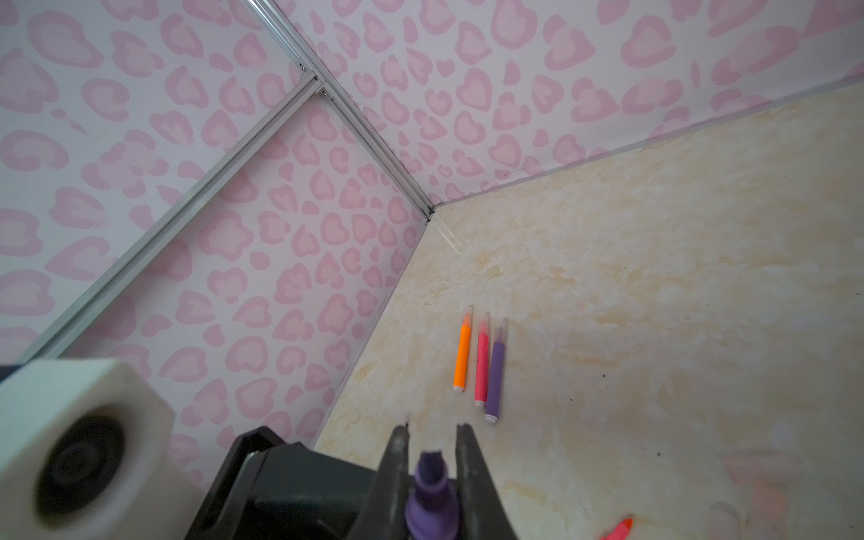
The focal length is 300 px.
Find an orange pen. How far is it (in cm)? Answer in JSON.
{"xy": [460, 372], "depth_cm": 43.5}
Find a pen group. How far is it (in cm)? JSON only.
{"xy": [490, 368], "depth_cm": 41.1}
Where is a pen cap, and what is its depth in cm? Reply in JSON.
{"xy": [502, 325], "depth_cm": 44.7}
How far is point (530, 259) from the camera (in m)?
0.492
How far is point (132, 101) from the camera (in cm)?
48.4
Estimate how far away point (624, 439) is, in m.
0.283
